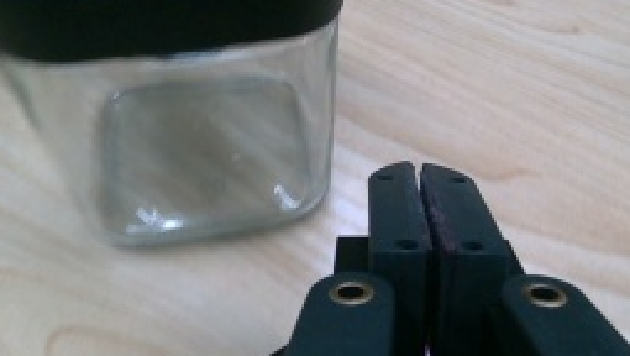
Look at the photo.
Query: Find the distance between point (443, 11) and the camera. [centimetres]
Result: Its depth is about 24.0 centimetres.
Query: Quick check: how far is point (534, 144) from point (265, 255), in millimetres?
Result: It's about 103 millimetres.
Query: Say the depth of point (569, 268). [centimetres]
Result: Roughly 15.3 centimetres.
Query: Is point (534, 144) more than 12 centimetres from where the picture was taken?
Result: yes
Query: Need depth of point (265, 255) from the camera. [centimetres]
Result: 15.6 centimetres.
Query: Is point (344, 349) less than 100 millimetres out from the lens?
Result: yes
